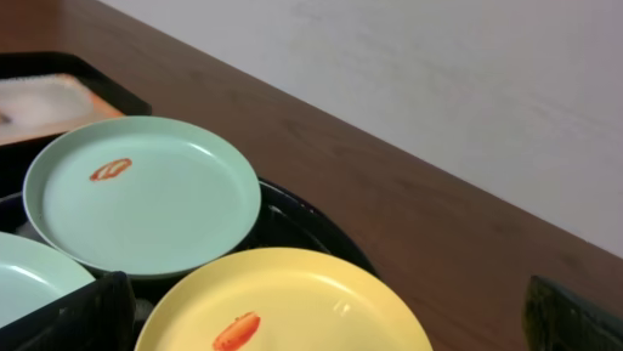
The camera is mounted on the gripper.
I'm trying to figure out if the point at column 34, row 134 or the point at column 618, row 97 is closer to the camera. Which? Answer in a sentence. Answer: That's the point at column 34, row 134.
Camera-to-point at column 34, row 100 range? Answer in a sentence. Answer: The camera is 44.3 cm from the point at column 34, row 100.
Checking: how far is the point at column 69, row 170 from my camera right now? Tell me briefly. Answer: Roughly 34.6 cm.
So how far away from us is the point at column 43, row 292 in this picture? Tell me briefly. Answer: Roughly 25.6 cm from the viewpoint.
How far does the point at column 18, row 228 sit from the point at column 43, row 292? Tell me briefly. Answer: Just about 7.5 cm.
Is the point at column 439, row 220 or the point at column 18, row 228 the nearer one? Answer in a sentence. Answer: The point at column 18, row 228 sits closer.
